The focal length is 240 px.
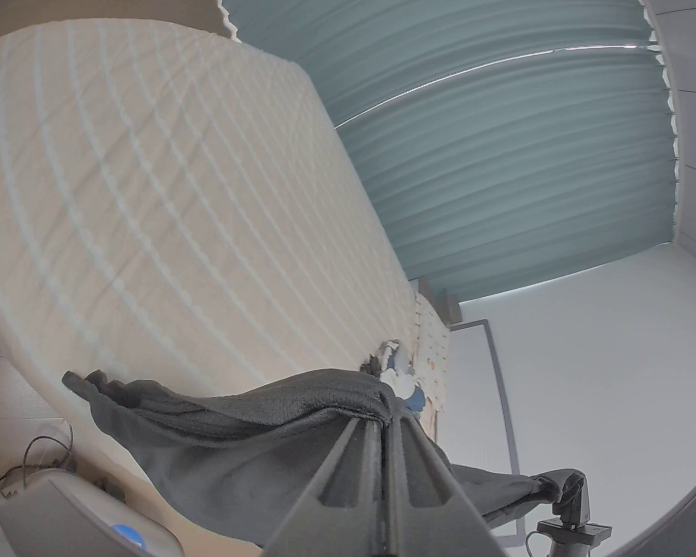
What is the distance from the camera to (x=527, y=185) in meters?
1.309

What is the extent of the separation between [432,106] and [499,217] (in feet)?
2.928

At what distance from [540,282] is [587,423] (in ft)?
4.128

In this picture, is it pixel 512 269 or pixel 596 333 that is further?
pixel 512 269

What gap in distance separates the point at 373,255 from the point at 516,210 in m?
1.167

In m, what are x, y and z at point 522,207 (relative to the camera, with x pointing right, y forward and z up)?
(1.222, 1.402, 0.525)

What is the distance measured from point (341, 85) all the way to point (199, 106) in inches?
48.85

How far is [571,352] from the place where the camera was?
104.5 centimetres

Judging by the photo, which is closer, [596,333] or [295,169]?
[295,169]

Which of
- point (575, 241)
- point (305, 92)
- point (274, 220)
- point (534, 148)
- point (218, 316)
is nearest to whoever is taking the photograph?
point (218, 316)

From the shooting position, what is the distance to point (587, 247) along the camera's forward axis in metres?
1.354

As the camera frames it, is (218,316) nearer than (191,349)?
No

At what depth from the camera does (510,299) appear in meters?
1.691

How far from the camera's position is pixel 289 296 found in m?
0.584

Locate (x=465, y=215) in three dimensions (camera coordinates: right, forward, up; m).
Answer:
(0.831, 1.568, 0.467)

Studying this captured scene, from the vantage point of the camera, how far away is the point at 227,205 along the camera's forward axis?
48.7cm

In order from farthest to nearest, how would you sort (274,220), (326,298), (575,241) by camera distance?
1. (575,241)
2. (326,298)
3. (274,220)

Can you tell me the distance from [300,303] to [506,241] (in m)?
1.674

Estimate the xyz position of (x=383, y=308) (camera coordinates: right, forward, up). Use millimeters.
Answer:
(163, 1084, -137)

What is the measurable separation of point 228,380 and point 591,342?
184.0 cm

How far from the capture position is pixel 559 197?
1.264 meters

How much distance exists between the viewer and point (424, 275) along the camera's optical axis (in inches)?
76.76

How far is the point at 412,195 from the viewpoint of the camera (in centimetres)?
160.8
